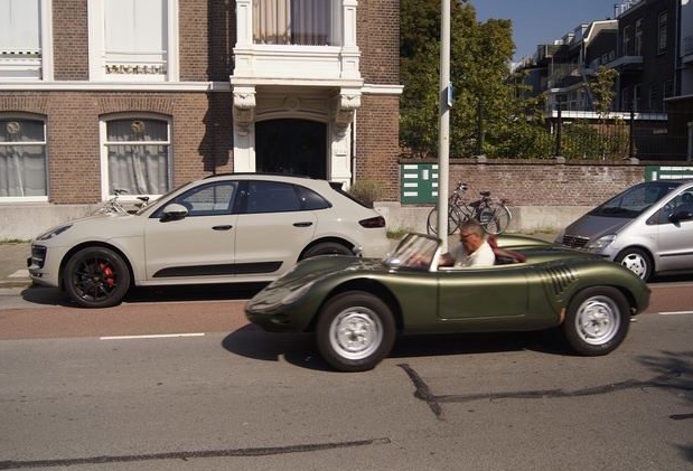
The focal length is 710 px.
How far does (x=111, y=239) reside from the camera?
8.93 meters

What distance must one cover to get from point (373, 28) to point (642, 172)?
7649 millimetres

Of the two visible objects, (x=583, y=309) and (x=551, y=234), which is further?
(x=551, y=234)

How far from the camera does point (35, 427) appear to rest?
16.2ft

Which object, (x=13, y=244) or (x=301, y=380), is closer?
(x=301, y=380)

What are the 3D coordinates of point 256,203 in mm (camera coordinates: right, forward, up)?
(-1183, 9322, 429)

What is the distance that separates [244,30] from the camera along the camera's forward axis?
597 inches

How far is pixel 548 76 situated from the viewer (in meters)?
52.5

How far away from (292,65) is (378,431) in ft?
38.4

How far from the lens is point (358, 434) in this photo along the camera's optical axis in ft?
15.7

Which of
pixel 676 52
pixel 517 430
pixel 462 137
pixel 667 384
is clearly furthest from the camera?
pixel 676 52

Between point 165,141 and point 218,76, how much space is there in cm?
193

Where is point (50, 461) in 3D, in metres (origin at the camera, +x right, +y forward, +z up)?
(-1.83, 4.37, -1.40)

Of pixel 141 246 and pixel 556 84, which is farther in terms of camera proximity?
pixel 556 84

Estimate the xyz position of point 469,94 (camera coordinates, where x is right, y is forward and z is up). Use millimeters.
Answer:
(3676, 21099, 4212)

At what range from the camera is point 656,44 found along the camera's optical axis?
117ft

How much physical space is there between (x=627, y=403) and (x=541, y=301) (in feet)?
3.95

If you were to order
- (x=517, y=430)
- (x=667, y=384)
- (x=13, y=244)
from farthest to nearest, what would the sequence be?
(x=13, y=244)
(x=667, y=384)
(x=517, y=430)

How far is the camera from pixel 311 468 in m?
4.28

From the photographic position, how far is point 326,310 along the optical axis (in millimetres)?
6013

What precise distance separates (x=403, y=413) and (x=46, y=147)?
13237 millimetres

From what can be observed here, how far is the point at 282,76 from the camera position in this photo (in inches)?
594

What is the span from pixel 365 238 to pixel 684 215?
4.95m
